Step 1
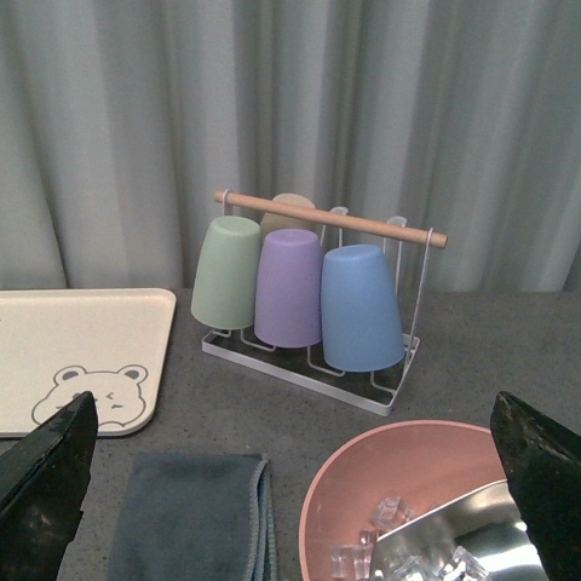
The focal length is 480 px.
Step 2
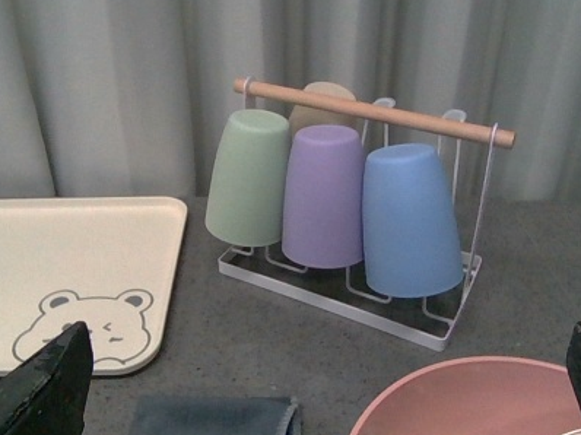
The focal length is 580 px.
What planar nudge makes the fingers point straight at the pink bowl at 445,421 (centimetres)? Right: 9.8 centimetres; down: 21.8 centimetres
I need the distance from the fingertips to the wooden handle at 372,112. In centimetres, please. ~43.6 centimetres
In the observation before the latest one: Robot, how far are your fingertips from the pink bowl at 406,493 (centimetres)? ~30.6 centimetres
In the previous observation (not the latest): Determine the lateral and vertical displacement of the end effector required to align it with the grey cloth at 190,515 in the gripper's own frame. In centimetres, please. Left: 5.2 centimetres; down: 27.8 centimetres
